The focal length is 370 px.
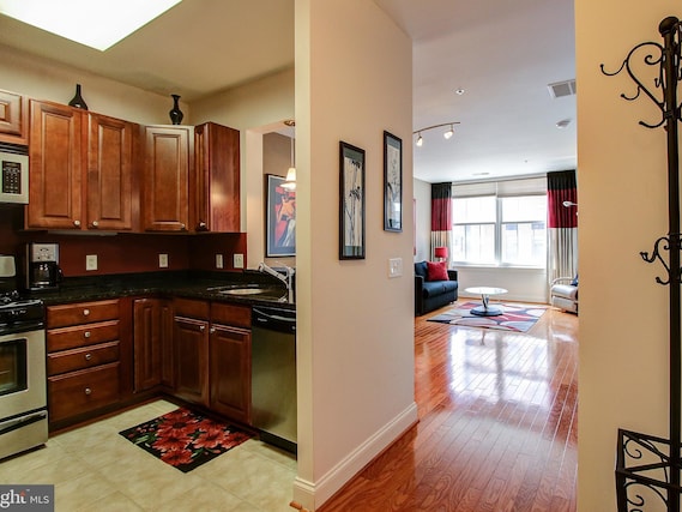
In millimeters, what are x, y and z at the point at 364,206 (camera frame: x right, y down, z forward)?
(142, -286, 2133)

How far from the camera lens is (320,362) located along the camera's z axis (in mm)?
1813

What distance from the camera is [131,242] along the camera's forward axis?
335cm

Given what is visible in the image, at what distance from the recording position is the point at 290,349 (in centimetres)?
208

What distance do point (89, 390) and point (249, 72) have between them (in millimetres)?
2638

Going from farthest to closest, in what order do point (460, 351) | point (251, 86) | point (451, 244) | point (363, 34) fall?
point (451, 244) → point (460, 351) → point (251, 86) → point (363, 34)

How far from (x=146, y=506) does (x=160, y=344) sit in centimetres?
137

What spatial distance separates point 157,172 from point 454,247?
6.93m

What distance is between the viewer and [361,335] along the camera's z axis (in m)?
2.09

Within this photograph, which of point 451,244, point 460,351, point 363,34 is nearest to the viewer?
point 363,34

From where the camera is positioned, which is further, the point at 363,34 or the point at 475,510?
the point at 363,34

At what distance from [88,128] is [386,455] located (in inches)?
121

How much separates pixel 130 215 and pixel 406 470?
274 cm

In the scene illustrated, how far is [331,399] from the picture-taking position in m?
1.88

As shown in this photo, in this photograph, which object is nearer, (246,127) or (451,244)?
(246,127)

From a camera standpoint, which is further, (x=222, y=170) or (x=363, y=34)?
(x=222, y=170)

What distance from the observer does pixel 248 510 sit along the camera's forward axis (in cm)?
176

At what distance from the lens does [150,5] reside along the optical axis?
7.03 ft

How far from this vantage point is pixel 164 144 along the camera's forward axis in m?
3.12

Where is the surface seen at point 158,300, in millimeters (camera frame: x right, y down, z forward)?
(-1431, 349, 2954)

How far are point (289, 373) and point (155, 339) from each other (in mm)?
1439

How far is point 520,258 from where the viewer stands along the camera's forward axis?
7819 millimetres

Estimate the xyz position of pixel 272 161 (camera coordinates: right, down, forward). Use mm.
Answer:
(-724, -1011, 3955)
